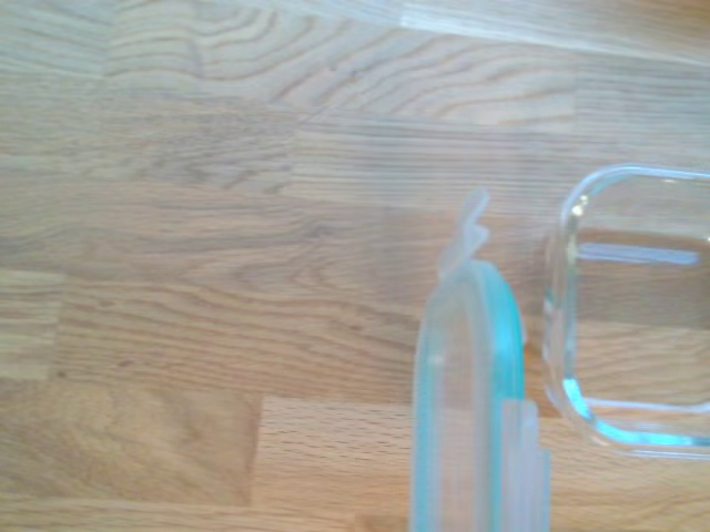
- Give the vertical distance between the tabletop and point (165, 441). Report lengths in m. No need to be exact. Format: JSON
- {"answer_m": 0.00}
